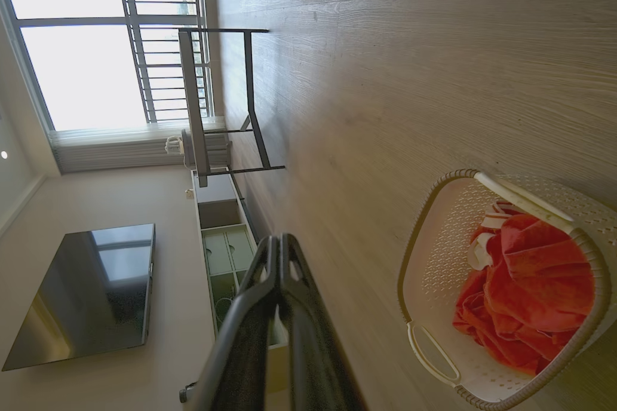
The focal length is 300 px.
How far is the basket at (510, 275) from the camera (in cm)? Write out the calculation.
Actual span ≈ 31.4 cm
Opposite edges: (441, 380), (569, 188)
Span in pixels = √((569 − 441)² + (380 − 188)²) = 231 px
Distance from the camera = focal length × actual span / span in pixels = 300 × 31.4 / 231 = 40.8 cm
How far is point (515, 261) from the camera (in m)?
0.329
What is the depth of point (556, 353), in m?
0.346
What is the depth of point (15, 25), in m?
2.797
